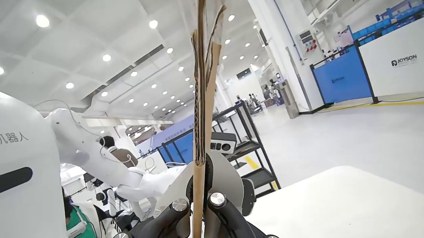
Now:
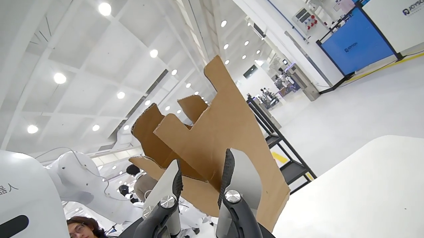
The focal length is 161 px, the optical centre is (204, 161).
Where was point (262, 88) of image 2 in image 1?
[250, 94]
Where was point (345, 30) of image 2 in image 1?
[338, 62]
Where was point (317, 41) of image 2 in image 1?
[311, 65]
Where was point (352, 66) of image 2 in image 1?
[332, 97]
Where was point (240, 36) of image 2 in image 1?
[243, 36]
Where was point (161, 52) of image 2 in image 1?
[161, 25]
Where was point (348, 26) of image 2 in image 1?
[341, 59]
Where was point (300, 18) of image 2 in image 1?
[303, 39]
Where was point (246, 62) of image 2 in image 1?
[243, 63]
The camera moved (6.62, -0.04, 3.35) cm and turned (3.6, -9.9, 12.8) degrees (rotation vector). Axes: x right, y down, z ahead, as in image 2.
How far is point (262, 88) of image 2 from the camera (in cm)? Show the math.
Match in image 1: (250, 94)
Lens distortion: small
With the camera's turn undone = (250, 94) rotated by (-3.6, 9.9, -12.8) degrees = (264, 90)
Disparity in x = 264 − 262 = 2 px, too small to triangulate
Depth by eye ≈ 497.4 cm
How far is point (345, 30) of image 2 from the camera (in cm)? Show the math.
Match in image 1: (338, 62)
Lens distortion: too large to triangulate
Depth by eye ≈ 252.5 cm
